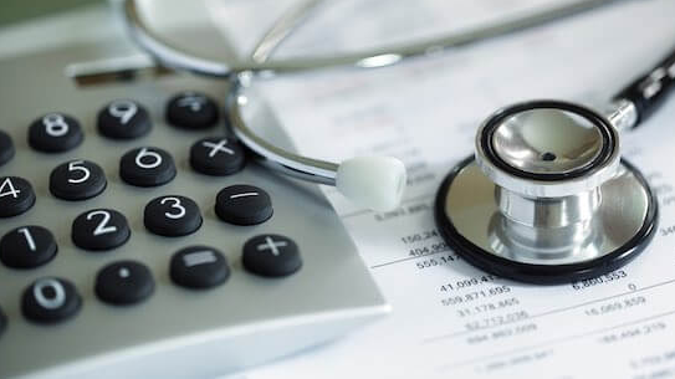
Operator: Find the depth of the black calculator button at (271, 255).
Robot: Measured from the camera, the black calculator button at (271, 255) is 14 inches away.
Operator: Tell me the distance from the viewpoint to the number key at (50, 300).
Robot: The image puts the number key at (50, 300) at a depth of 13 inches.
Operator: Quick one: depth of the stethoscope chest piece?
Robot: As far as I can tell, the stethoscope chest piece is 14 inches from the camera.
Operator: Does the stethoscope ear tip at (372, 182) sit beyond the 30 inches mark from the camera?
Robot: No.
Operator: Calculate the distance from the black calculator button at (271, 255) to the stethoscope chest piece at (547, 198).
Robot: The distance of the black calculator button at (271, 255) from the stethoscope chest piece at (547, 198) is about 2 inches.
Operator: What's the depth to point (102, 146)?
Robot: Point (102, 146) has a depth from the camera of 15 inches.
